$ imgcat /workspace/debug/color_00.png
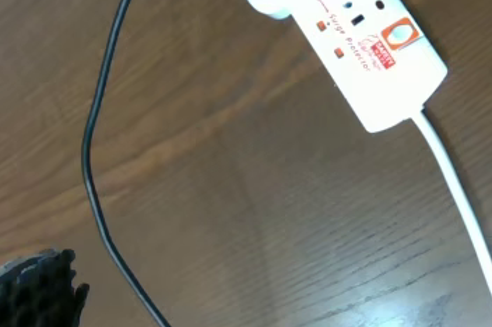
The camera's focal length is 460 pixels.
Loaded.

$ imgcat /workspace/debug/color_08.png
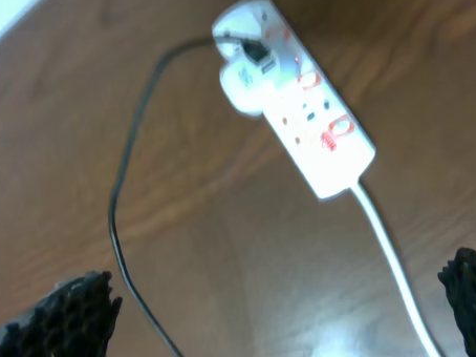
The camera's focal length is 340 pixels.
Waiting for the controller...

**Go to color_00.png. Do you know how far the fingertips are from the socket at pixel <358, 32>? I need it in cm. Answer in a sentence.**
The distance separating the socket at pixel <358, 32> from the fingertips is 23.1 centimetres.

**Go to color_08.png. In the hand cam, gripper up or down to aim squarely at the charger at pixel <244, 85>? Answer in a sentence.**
Seen from the hand camera, aiming at the charger at pixel <244, 85> calls for a shift up.

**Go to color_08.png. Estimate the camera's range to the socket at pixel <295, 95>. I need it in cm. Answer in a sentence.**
The camera is separated from the socket at pixel <295, 95> by 32.0 centimetres.

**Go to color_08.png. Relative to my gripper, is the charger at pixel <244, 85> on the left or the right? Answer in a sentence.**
To grasp the charger at pixel <244, 85>, the jaws have to slide left.

